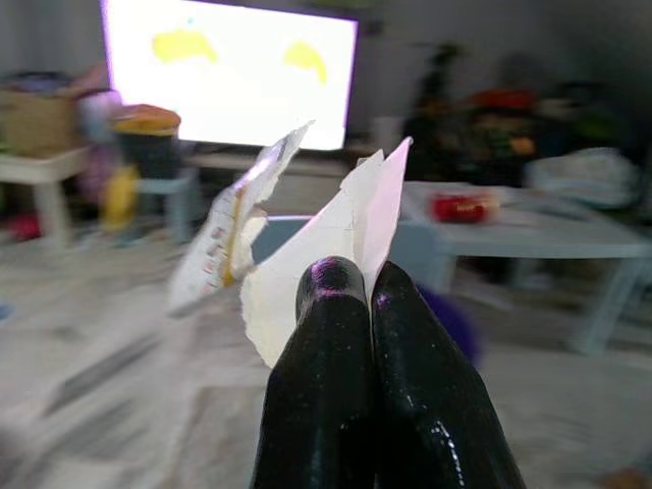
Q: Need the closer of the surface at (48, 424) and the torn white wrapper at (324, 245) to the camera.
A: The torn white wrapper at (324, 245), I think.
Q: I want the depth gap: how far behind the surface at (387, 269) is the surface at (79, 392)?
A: It's 100 cm farther away.
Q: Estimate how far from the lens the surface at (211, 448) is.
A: Its depth is about 99 cm.
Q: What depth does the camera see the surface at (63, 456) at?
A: The surface at (63, 456) sits about 94 cm away.
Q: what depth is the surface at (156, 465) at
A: It's about 95 cm away.
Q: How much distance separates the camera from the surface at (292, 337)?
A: 7 cm or so.
